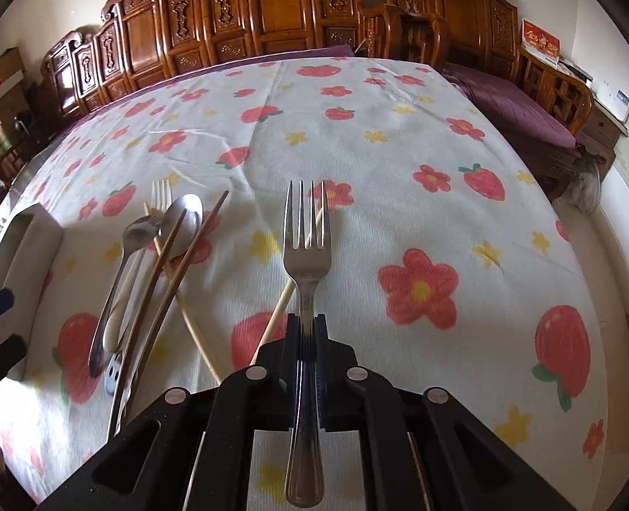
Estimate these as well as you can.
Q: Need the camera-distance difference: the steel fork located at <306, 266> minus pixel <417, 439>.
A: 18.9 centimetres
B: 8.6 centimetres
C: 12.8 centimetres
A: B
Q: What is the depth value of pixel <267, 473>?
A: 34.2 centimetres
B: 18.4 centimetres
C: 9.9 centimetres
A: C
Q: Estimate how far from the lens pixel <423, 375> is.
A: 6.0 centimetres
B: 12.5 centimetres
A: B
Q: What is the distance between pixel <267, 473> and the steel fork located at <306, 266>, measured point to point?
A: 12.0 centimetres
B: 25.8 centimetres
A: A
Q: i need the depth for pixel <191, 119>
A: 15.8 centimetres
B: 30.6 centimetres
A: B
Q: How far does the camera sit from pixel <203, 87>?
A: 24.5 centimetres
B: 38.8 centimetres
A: B
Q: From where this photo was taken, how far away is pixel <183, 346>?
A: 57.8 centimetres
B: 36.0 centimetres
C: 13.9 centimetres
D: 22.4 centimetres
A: C
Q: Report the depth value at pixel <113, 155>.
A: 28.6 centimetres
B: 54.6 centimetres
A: A
